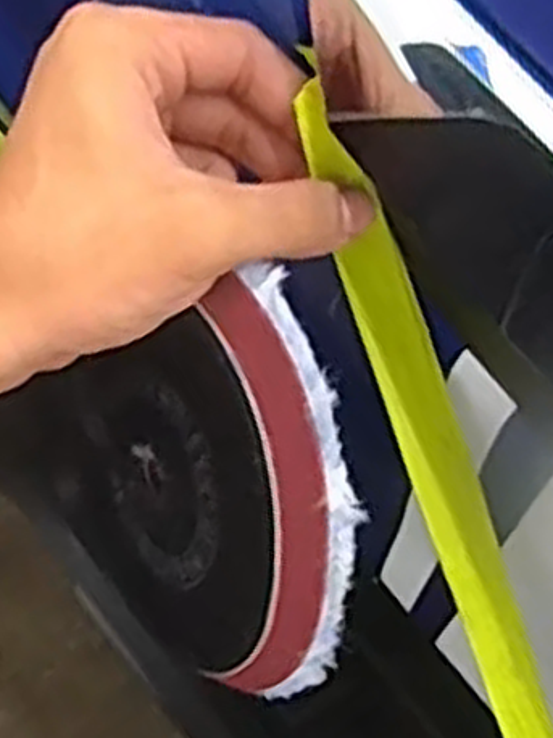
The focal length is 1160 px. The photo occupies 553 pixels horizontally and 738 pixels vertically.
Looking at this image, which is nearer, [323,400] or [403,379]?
[323,400]

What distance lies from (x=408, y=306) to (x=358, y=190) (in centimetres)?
3.8

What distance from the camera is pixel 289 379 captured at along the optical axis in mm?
313

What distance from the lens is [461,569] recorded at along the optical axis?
377 millimetres

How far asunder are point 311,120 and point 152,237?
0.217ft

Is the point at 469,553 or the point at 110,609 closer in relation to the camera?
the point at 469,553

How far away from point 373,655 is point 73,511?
0.813ft

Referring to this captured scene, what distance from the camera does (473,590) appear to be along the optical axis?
0.377 m

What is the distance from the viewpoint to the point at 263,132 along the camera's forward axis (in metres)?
0.360

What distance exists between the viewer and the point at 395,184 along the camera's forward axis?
35.3 cm

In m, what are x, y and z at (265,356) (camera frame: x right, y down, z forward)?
(-0.003, -0.003, 0.317)

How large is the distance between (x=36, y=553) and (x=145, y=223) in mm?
1195

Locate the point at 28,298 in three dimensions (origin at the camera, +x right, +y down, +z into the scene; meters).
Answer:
(-0.065, -0.018, 0.307)

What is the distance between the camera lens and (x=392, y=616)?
829mm

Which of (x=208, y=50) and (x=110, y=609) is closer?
(x=208, y=50)

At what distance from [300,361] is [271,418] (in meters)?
0.017

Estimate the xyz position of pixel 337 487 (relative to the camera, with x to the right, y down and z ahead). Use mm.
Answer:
(16, 32, 309)

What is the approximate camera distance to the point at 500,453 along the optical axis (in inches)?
15.10

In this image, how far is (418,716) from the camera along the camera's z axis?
821mm

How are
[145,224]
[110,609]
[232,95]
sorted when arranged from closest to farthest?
1. [145,224]
2. [232,95]
3. [110,609]

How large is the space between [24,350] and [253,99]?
0.329ft

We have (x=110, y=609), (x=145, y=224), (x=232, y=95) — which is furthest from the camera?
(x=110, y=609)

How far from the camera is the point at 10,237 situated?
1.029 feet
